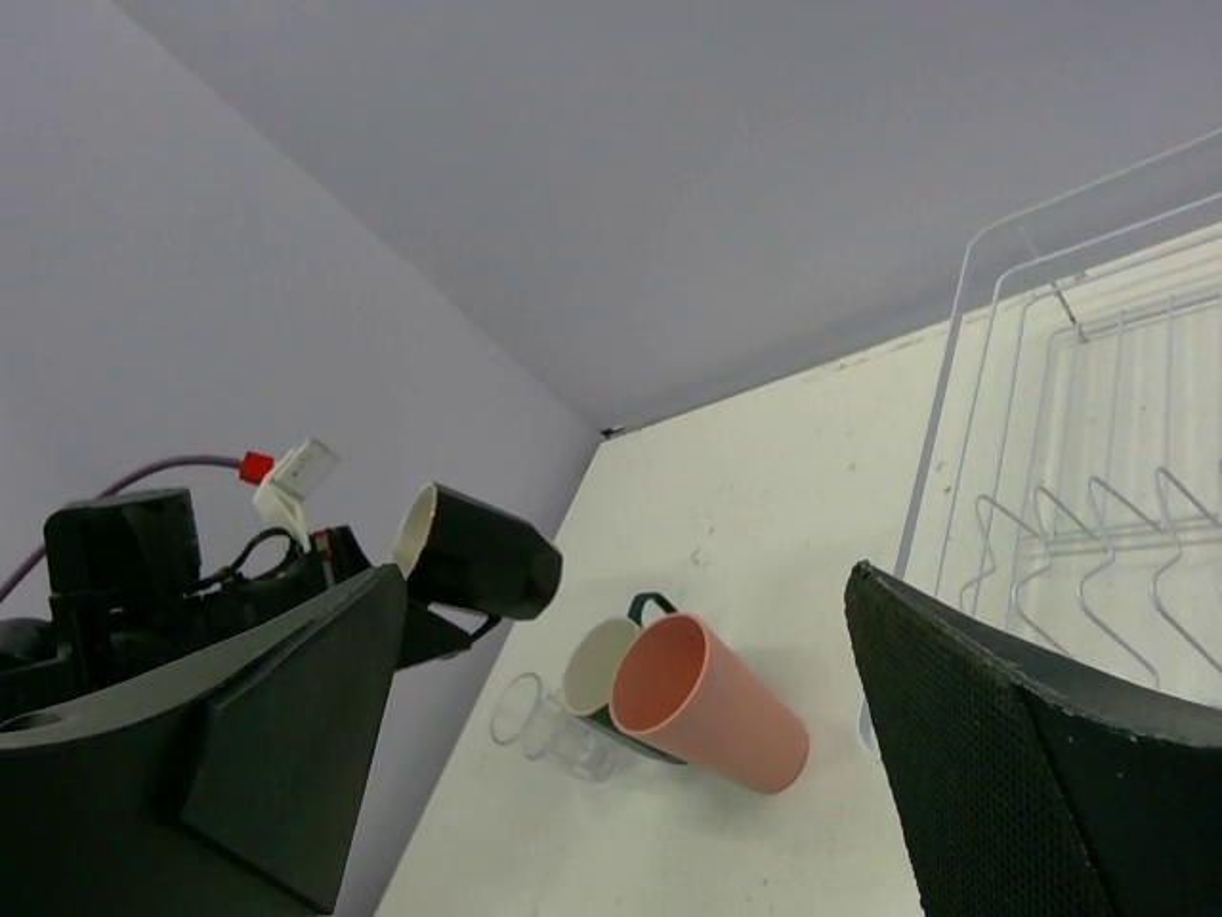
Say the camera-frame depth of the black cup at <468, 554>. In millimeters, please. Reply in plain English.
The estimated depth of the black cup at <468, 554> from the camera is 508 mm.
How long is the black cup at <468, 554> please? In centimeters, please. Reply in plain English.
The true length of the black cup at <468, 554>, not its pixel size, is 11.9 cm.
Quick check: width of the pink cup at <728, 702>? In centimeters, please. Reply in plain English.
A grasp on the pink cup at <728, 702> requires a jaw opening of about 7.3 cm.
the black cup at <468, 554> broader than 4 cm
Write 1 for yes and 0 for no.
1
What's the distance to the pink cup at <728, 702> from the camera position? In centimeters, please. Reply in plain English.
The pink cup at <728, 702> lies at roughly 46.7 cm from the camera.
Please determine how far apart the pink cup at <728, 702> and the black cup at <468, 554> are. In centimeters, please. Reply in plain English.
The distance from the pink cup at <728, 702> to the black cup at <468, 554> is 19.5 cm.
